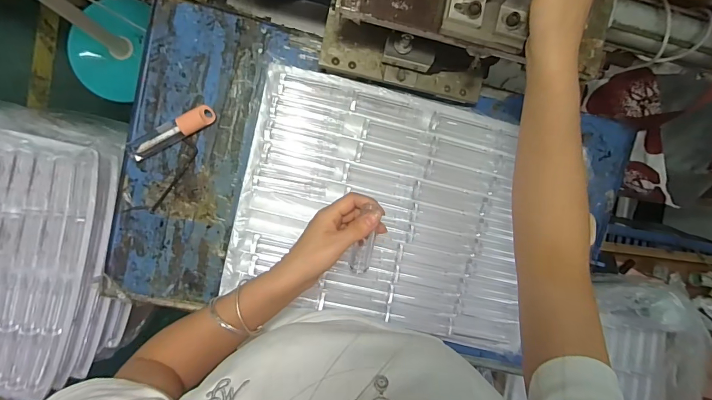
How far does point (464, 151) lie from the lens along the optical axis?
19.30 inches

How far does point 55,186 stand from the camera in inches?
23.20

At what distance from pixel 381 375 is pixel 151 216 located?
0.394 metres

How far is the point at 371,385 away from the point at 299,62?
0.402m

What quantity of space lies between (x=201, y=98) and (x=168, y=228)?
0.584 feet

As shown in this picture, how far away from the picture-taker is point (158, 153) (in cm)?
49.4

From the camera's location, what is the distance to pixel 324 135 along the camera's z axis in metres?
0.472

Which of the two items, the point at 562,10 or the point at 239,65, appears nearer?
the point at 562,10

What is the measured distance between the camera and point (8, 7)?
1109mm

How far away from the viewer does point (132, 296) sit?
50.8 centimetres

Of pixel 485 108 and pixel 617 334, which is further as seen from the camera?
pixel 617 334

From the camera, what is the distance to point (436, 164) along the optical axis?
486mm

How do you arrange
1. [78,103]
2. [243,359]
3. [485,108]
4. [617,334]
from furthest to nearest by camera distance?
[78,103], [617,334], [485,108], [243,359]

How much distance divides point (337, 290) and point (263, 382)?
0.272 meters

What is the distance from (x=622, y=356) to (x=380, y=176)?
0.673 meters

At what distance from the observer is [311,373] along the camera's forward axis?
0.812 ft

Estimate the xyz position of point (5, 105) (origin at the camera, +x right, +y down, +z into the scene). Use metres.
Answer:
(-0.625, -0.169, 0.676)

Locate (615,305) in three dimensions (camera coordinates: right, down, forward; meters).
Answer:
(0.435, 0.178, 0.636)

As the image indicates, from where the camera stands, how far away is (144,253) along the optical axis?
0.510 m

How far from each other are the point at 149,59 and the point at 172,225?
215mm

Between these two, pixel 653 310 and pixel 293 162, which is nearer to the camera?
pixel 293 162

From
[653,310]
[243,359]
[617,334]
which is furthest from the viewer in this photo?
[617,334]

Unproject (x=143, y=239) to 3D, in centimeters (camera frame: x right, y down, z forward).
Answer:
(-28.5, 5.3, 50.8)
